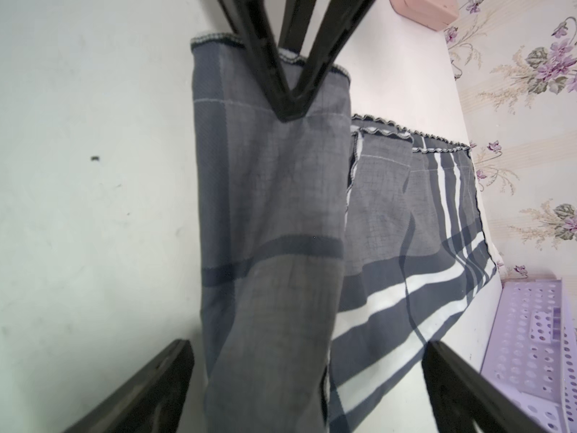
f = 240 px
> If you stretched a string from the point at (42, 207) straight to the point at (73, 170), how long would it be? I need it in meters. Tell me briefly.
About 0.015 metres.
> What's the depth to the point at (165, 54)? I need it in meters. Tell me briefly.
0.120 metres.
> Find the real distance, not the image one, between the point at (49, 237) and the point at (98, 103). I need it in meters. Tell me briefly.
Estimated: 0.052 metres.
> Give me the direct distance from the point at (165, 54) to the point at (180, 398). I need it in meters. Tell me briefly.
Around 0.141 metres, point to point.
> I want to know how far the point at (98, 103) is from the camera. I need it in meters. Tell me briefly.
Roughly 0.102 metres from the viewpoint.
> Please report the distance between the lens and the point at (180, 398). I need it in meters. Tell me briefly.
I'd say 0.093 metres.
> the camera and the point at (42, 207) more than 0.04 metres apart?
Yes.
